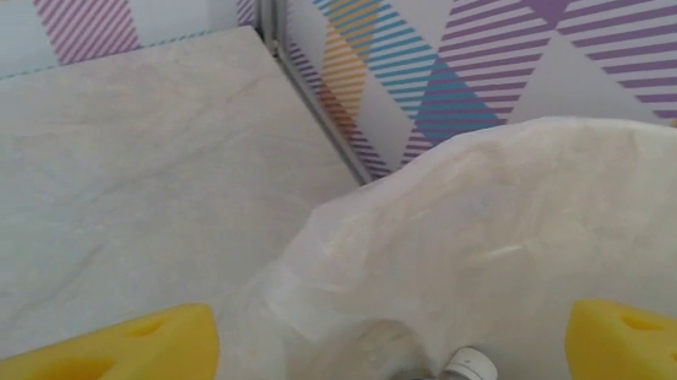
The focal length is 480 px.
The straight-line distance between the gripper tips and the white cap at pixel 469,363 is 20.8 cm.
